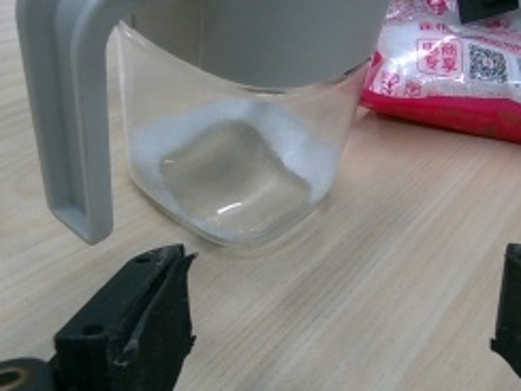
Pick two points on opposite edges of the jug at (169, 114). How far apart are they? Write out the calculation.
Physical size ≈ 9.6 cm
Edge pixels: (33, 114), (353, 114)
Size in the image = 353 - 33 = 320 px
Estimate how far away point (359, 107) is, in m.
0.264
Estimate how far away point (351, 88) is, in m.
0.146
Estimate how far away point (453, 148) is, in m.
0.254
